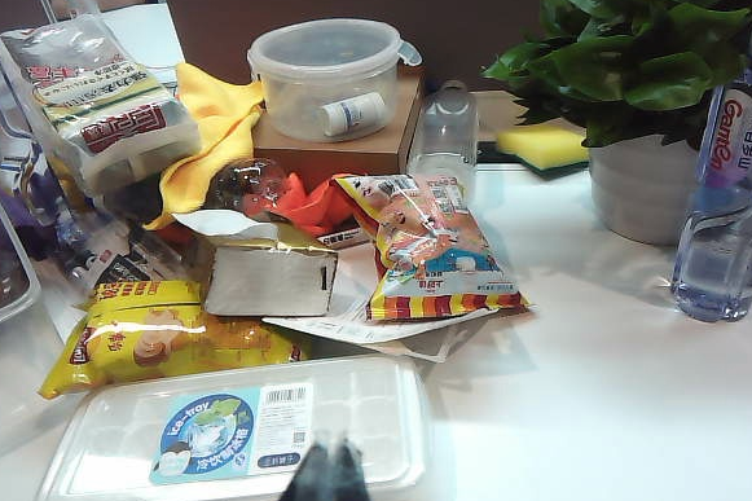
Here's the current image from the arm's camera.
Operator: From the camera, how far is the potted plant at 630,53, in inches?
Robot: 16.8 in or so.
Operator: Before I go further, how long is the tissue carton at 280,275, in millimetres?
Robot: It's about 121 mm long.
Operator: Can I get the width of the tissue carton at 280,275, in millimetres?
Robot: Approximately 62 mm.
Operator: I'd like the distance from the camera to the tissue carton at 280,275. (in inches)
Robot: Approximately 18.0 in.
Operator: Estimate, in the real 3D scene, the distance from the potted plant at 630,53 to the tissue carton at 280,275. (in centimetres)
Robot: I'd say 30.7 cm.
